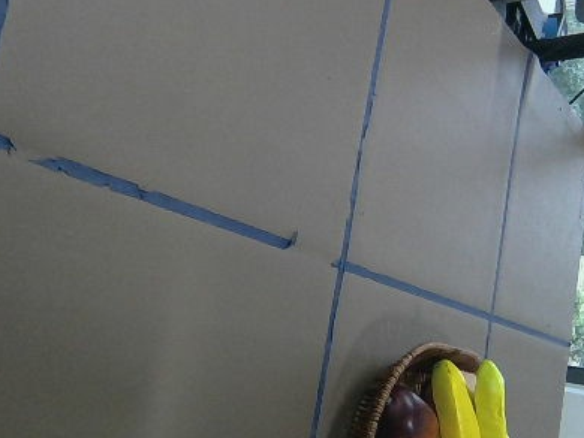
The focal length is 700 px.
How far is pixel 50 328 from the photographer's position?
0.412m

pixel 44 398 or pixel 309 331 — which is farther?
pixel 309 331

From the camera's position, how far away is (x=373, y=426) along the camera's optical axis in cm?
64.9

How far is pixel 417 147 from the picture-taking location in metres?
0.793

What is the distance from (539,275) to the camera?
1.153 m

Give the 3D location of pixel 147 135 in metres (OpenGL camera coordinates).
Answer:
(-0.099, 0.057, -0.470)

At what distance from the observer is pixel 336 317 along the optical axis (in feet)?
2.204

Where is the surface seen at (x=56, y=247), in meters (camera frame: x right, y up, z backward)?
(-0.143, -0.017, -0.414)

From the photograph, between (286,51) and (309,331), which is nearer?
(286,51)

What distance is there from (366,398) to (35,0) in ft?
1.554

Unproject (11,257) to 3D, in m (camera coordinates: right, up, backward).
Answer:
(-0.161, -0.022, -0.389)

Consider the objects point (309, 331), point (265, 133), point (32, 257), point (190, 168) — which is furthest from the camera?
point (309, 331)

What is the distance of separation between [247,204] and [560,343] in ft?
2.930

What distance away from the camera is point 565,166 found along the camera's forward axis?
123.9cm

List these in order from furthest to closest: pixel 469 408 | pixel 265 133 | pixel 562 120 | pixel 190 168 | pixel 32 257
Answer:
1. pixel 562 120
2. pixel 469 408
3. pixel 265 133
4. pixel 190 168
5. pixel 32 257

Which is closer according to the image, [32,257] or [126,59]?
[32,257]

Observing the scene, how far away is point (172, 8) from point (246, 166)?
13.5cm

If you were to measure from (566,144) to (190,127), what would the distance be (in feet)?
3.013

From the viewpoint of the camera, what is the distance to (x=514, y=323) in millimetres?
1069

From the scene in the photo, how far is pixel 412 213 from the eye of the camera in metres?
0.789

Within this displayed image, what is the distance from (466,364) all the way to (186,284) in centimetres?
44.7

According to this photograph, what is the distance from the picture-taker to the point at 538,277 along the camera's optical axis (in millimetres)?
1146

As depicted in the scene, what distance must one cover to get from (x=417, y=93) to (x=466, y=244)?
22.8 cm
